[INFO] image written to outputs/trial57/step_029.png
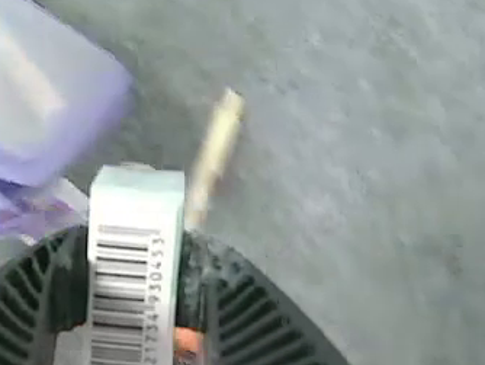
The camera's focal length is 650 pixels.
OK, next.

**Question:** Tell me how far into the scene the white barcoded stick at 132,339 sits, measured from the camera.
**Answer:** 12.0 centimetres

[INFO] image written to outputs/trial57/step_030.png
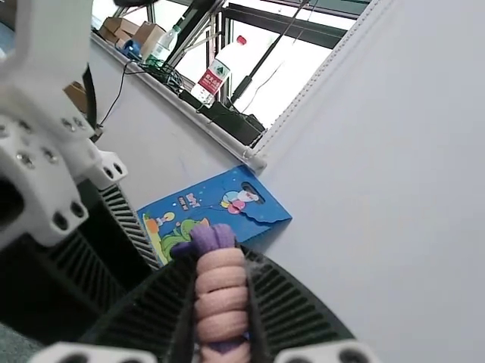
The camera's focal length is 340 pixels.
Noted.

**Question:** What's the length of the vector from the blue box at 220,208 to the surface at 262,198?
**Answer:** 8.5 centimetres

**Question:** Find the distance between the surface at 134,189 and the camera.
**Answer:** 93.6 centimetres

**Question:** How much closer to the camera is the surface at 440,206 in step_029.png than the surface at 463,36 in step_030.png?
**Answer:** 26.2 centimetres

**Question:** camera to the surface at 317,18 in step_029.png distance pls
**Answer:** 38.0 centimetres

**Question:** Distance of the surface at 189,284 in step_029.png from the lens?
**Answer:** 12.1 centimetres

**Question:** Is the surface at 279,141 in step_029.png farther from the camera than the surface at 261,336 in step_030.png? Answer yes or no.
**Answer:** yes

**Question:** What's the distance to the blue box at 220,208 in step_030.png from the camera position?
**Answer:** 65.8 centimetres

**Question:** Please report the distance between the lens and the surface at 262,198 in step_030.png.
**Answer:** 66.9 centimetres

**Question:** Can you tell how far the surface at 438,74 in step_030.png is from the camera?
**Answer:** 60.0 centimetres

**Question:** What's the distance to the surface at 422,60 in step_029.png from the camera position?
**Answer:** 37.2 centimetres

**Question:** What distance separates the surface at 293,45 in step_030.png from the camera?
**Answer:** 107.5 centimetres

